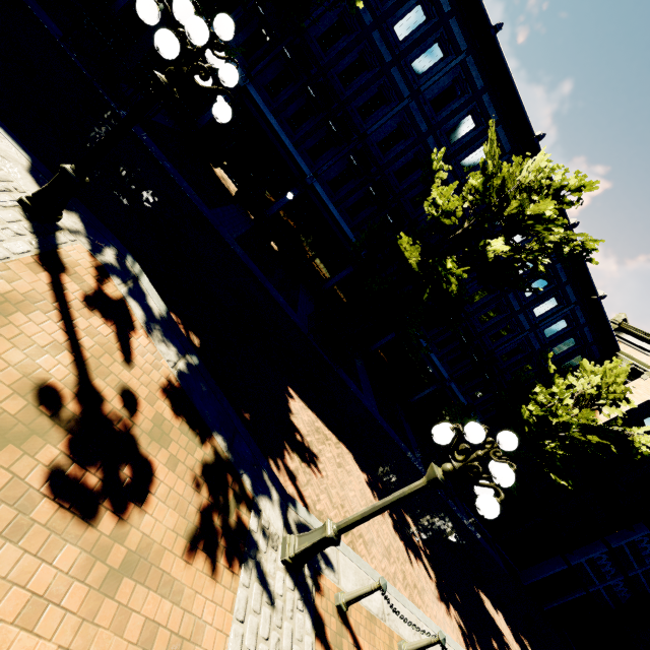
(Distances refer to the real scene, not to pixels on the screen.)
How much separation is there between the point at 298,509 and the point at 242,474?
1.40 metres

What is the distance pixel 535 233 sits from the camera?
12070mm

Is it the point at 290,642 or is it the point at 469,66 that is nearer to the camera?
the point at 290,642

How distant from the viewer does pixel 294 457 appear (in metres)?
6.95

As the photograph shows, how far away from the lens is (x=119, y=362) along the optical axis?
437 centimetres

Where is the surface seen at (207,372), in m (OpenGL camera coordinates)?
(-2.11, -0.85, -5.85)

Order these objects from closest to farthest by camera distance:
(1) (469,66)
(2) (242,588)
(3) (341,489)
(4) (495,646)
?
(2) (242,588), (3) (341,489), (4) (495,646), (1) (469,66)

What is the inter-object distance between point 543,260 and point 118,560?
15.3 meters

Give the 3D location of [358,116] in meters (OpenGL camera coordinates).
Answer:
(1.58, 9.98, -15.55)

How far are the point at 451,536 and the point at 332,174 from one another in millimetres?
17775

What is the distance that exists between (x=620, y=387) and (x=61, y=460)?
18.8 metres

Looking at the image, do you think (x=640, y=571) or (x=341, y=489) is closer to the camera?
(x=341, y=489)

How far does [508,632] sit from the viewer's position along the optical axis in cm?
1294

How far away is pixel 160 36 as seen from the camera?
3383mm

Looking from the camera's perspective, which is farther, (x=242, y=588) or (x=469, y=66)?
(x=469, y=66)

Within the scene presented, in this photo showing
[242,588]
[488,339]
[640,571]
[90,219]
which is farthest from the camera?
[640,571]

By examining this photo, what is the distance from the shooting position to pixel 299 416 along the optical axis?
8.29 meters

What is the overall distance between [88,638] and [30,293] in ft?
11.6

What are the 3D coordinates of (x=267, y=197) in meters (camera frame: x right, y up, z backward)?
(-2.97, 6.59, -16.80)

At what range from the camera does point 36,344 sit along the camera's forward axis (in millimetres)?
3570

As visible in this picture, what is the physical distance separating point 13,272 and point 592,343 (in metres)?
27.0

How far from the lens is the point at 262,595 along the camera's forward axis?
411cm

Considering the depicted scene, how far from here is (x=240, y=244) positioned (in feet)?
40.4
